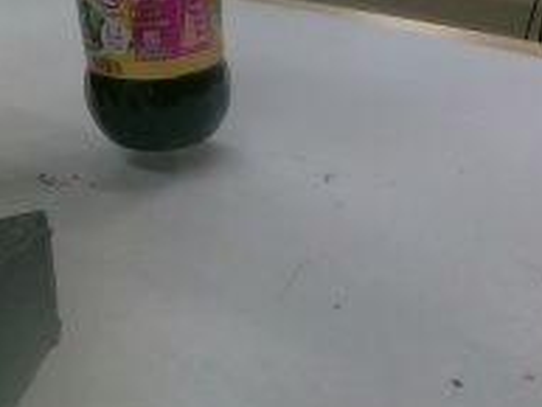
For the log: distance between the surface at x=150, y=1 and the bench seen at x=408, y=183, in centimetres? Around 14 cm.
So how far away from us is the bench seen at x=408, y=183 in this picture, in centimetres? Around 28 cm.
Which one is closer to the lens, the surface at x=520, y=273 or the surface at x=220, y=172, in this image? The surface at x=520, y=273.
What is the direct line distance between the surface at x=520, y=273 and the surface at x=431, y=7, in centimetres? Around 146 cm.
Is it more than 40 cm from the camera to the surface at x=150, y=1? No.
So how far away from us is the surface at x=537, y=108 in this picture, in centimetres? Around 34 cm.
Estimate the distance from the camera to the surface at x=431, y=7. I need it in centimetres. Around 155 cm.
Work out whether the surface at x=400, y=108 or the surface at x=226, y=206 is the more distant one. The surface at x=400, y=108.
